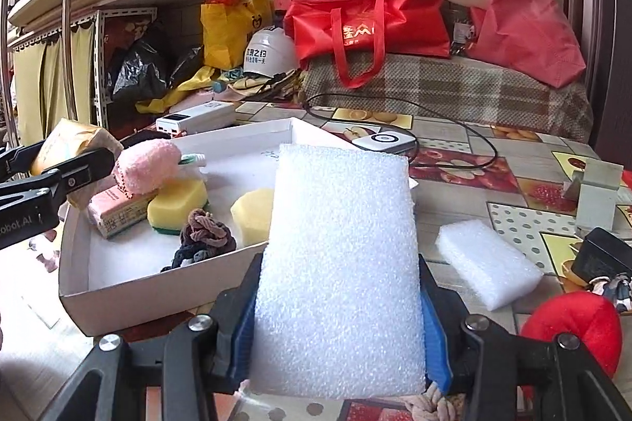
Prompt: If a vertical line is drawn on the image halfway between the yellow sponge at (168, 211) and the red plush at (587, 315), is the yellow sponge to its left or right?
Options: right | left
Response: left

Prompt: In pixel coordinates, is x of the pink plush at (148, 164) minus x of the red plush at (587, 315) negative or positive?
Options: negative | positive
Response: negative

Prompt: Putting the white foam block at (337, 313) into the spot the yellow sponge currently occupies means moving it which way in the image, right or left?
Options: left | right
Response: left

Prompt: If the white foam block at (337, 313) is tapped gently on its right side as the camera sees it, so it shifts a bit, are the pink plush at (148, 164) and the white foam block at (337, 313) further apart or closer together afterwards?
Options: further apart | closer together
Response: closer together

Prompt: When rendering a z-buffer whose values increase with distance from the camera, which has the larger value, the red plush at (587, 315) or the yellow sponge?
Options: the red plush | the yellow sponge
Response: the yellow sponge

